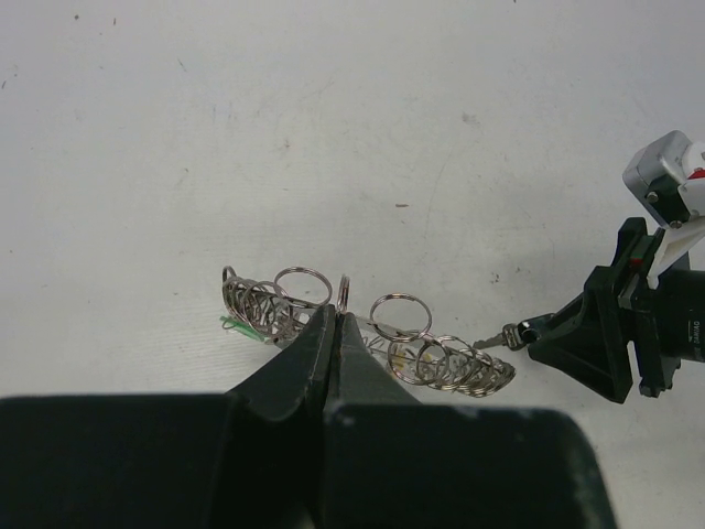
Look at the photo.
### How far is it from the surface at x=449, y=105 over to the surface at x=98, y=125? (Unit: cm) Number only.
34.7

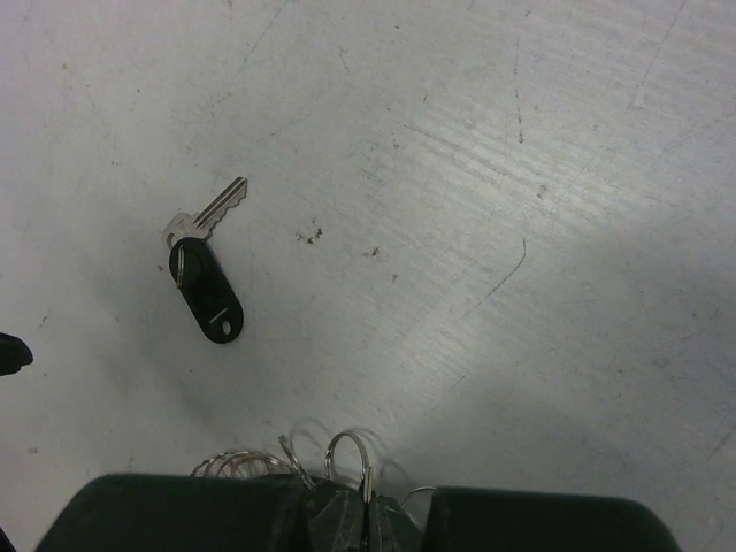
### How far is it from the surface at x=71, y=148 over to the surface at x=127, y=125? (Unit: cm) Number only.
4.3

